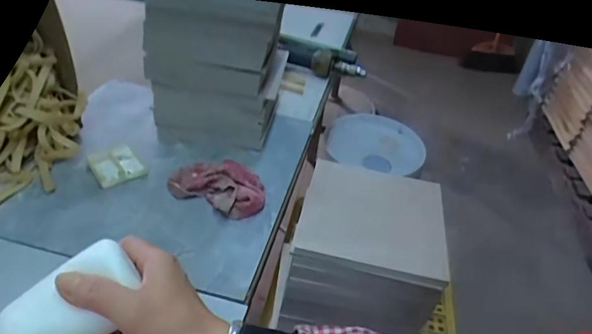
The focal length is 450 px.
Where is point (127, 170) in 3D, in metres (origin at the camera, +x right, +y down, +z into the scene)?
(-0.244, 0.005, 0.659)

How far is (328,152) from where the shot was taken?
53.21 inches

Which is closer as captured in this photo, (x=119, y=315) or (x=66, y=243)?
(x=119, y=315)

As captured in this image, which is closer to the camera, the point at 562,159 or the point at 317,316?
the point at 317,316

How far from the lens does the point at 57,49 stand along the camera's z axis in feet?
2.18

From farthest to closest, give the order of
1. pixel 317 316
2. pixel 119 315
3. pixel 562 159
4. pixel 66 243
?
1. pixel 562 159
2. pixel 317 316
3. pixel 66 243
4. pixel 119 315

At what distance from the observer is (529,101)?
209.5 centimetres

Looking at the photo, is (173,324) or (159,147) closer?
(173,324)

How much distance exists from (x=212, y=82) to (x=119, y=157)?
18.0cm

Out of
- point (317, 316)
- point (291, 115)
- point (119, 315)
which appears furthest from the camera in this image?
point (291, 115)

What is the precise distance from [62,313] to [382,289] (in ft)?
1.20

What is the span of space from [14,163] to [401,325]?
568 millimetres

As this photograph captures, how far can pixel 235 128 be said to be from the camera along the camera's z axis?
0.71m

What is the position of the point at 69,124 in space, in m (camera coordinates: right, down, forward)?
(-0.338, -0.063, 0.678)

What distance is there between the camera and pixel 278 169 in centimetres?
73.1

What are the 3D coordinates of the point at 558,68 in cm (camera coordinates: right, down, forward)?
(113.1, -42.6, 196.0)

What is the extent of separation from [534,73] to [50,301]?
7.221ft

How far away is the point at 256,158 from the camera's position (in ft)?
2.42

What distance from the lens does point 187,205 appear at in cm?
61.2

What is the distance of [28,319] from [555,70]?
2155mm

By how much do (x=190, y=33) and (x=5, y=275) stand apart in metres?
0.37

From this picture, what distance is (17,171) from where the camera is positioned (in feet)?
2.04

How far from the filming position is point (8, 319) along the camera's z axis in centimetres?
31.7
